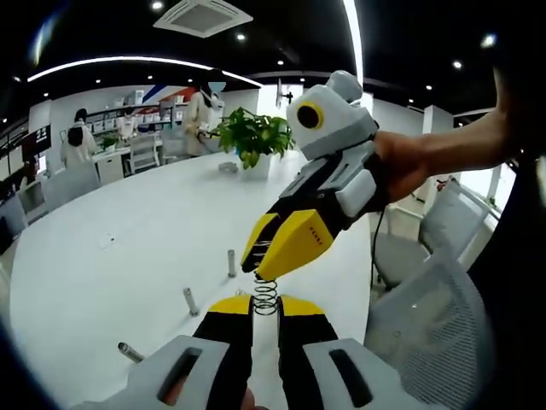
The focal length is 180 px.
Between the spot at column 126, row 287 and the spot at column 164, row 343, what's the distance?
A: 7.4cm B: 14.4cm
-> B
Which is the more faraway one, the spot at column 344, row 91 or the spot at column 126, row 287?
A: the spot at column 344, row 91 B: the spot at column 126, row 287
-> B
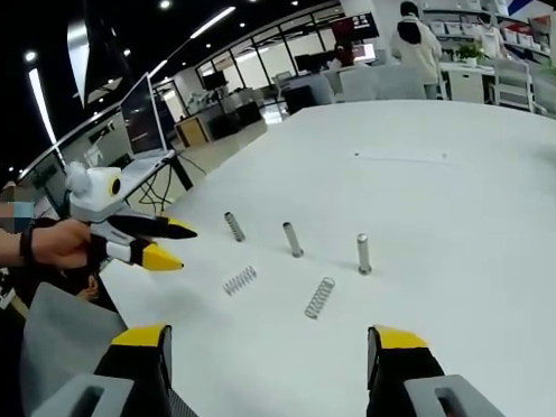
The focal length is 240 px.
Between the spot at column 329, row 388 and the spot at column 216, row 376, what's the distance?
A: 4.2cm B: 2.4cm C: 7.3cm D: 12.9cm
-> D
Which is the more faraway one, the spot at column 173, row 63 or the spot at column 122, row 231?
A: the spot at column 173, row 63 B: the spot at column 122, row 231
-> A
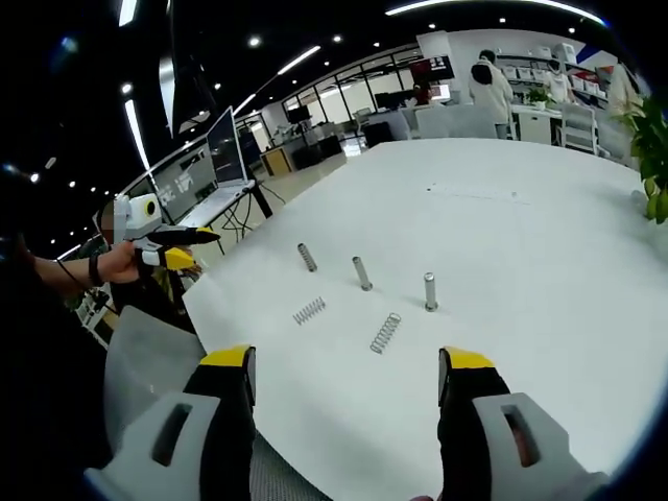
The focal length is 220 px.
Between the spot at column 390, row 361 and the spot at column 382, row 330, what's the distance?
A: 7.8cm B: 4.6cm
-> B
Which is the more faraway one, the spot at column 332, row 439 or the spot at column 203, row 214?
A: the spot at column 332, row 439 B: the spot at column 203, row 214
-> B
